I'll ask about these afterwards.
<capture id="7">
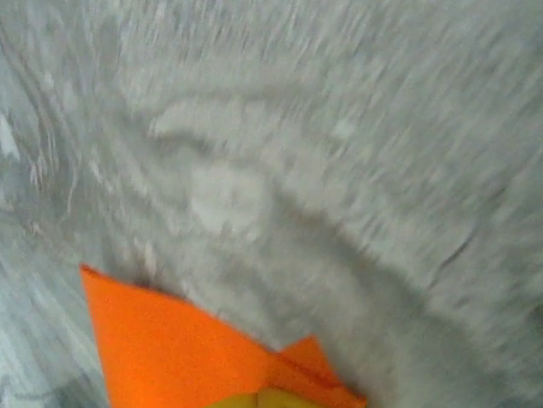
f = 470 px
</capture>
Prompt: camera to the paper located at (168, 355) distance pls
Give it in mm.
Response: 111

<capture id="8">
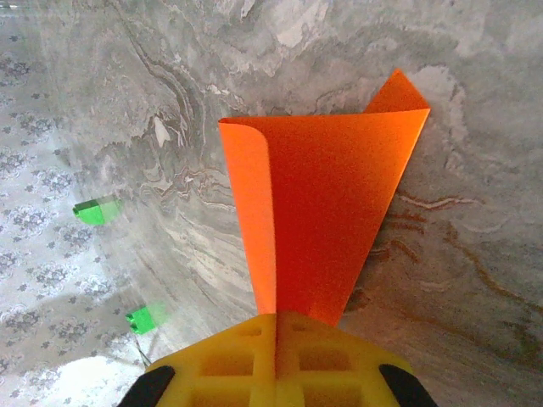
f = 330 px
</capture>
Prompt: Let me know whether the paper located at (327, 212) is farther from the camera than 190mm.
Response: no

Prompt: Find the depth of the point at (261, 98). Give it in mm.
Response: 115

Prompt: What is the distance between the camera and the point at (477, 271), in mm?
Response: 74

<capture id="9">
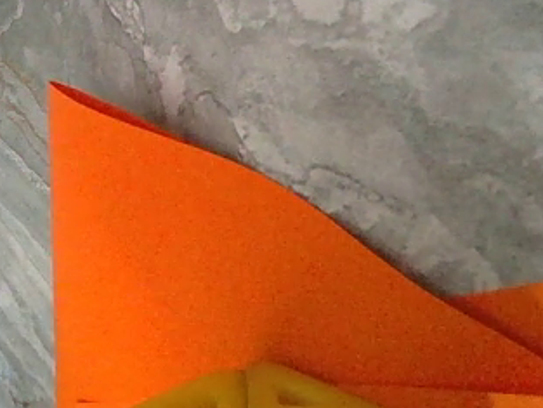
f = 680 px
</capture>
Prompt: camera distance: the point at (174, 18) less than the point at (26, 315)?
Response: yes

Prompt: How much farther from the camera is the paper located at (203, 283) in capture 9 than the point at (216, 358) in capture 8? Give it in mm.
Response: 26

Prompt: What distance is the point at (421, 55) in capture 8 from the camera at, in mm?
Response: 69

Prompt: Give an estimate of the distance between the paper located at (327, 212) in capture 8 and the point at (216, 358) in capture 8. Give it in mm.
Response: 43

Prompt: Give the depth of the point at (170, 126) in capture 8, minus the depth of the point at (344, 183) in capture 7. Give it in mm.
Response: 117

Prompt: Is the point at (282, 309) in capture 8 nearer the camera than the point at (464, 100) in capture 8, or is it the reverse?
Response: point at (464, 100) in capture 8

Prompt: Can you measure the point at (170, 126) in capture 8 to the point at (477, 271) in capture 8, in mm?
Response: 164

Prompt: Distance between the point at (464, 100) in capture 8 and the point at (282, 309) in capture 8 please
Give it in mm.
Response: 72

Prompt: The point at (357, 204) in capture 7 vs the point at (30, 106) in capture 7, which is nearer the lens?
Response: point at (357, 204) in capture 7

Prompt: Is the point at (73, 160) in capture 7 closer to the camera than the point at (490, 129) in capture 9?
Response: no

